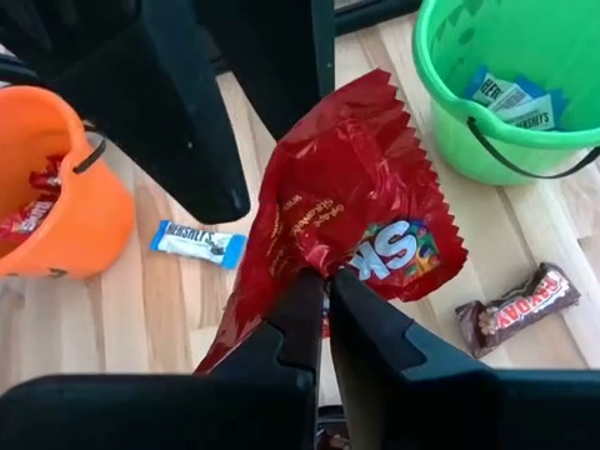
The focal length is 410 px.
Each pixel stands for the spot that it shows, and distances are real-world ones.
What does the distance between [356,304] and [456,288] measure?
0.972 ft

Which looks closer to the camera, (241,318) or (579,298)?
(241,318)

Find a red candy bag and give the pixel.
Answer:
(353,225)

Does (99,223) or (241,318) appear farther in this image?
(99,223)

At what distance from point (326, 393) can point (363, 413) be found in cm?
28.2

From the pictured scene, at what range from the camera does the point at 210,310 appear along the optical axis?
383 mm

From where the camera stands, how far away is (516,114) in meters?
0.337

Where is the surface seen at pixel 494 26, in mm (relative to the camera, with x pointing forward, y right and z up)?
(341, 164, 167)

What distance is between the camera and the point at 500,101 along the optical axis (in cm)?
36.0

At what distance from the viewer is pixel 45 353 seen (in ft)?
1.308

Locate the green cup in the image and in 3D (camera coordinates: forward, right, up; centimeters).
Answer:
(546, 75), at (35.3, 21.5, 13.0)

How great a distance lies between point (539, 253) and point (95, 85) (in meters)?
0.372

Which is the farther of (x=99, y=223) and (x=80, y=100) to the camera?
(x=99, y=223)

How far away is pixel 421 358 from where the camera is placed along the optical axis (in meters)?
0.061

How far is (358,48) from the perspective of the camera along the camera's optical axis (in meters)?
0.449

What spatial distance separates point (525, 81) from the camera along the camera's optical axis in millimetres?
357

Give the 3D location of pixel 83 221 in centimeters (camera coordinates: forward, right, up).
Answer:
(32.4, -17.5, 0.3)

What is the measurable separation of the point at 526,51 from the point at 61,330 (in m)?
0.510

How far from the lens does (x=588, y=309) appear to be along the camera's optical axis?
326mm
